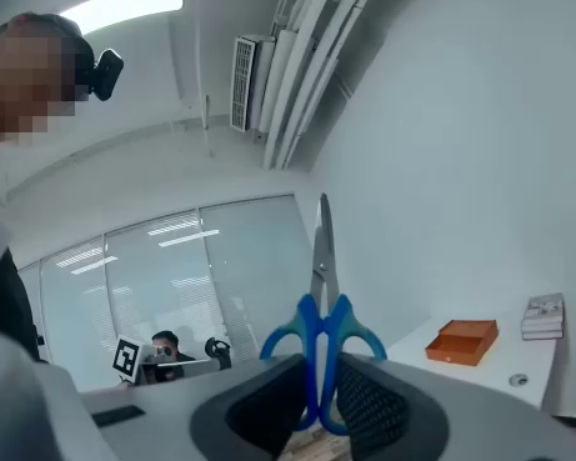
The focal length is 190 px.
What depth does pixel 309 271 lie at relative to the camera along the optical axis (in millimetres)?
1869

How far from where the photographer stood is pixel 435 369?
1.532 ft

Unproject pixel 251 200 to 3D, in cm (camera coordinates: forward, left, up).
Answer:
(205.3, 38.7, 32.1)

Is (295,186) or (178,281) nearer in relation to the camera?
(178,281)

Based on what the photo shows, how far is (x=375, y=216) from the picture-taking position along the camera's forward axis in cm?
139.2

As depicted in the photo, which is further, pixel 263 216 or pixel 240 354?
pixel 263 216

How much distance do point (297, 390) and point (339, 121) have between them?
1939 mm

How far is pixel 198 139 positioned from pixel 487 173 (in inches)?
105.32

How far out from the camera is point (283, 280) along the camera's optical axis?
5.841ft

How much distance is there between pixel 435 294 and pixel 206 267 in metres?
1.86

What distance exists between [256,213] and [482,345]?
202.2 centimetres

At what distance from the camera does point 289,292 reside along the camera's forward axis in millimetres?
1743

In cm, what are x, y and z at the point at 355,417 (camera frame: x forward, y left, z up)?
(6.1, -3.0, -9.2)

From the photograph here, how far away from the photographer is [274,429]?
0.194 ft

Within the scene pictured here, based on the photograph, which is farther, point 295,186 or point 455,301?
point 295,186

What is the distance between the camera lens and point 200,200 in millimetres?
1930

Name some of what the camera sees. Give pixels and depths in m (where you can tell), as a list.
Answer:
- container (462, 340): 0.493 m
- scissors (324, 315)

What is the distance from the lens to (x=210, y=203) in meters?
1.94
